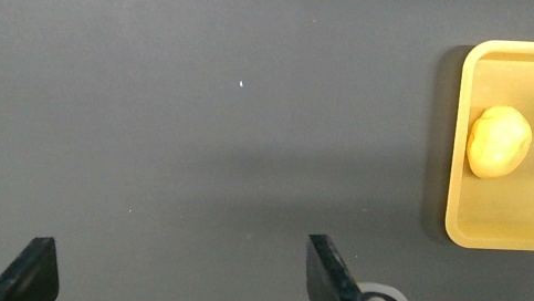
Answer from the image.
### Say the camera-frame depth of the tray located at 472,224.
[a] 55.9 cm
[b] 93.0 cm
[a]

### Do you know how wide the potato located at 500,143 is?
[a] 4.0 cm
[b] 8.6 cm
[b]

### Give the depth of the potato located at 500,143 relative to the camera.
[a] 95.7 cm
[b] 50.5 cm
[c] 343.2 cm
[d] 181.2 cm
[b]

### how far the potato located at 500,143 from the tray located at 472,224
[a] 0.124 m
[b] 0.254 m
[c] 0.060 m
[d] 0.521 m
[a]

